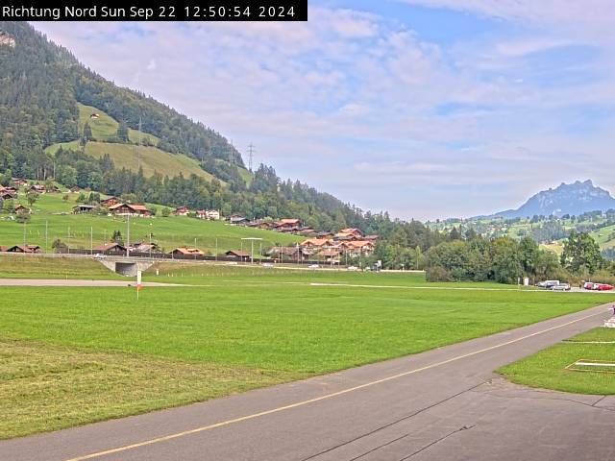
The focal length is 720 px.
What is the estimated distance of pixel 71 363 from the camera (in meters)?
21.9

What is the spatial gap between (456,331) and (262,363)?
1766 centimetres

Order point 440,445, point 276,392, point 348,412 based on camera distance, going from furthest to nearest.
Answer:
point 276,392
point 348,412
point 440,445

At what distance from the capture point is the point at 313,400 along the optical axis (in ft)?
57.1

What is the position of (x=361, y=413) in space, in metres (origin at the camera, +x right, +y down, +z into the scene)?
(1.17, 3.96, 15.60)

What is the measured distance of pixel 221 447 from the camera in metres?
12.3

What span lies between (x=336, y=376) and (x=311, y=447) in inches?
367

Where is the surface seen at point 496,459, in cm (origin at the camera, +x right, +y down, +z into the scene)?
(309, 375, 1180)

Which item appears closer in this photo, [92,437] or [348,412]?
[92,437]

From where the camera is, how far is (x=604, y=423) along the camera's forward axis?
14.9m

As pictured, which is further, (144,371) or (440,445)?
(144,371)

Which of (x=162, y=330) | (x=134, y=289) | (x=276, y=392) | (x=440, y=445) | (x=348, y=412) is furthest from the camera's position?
(x=134, y=289)

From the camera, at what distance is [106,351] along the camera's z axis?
84.6 feet

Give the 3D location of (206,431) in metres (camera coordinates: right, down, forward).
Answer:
(-1.91, 3.79, 13.59)

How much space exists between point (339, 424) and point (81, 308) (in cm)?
3407

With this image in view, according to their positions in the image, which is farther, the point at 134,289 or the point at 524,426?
the point at 134,289

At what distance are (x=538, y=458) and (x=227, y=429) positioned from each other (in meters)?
5.66

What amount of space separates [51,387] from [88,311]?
25812 millimetres

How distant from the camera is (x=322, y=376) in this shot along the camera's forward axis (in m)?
21.6

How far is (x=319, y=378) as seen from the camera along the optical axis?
21.2m

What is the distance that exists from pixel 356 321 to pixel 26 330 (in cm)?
1964

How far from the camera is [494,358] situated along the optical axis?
26.7 metres

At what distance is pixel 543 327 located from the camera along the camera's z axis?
43.7m
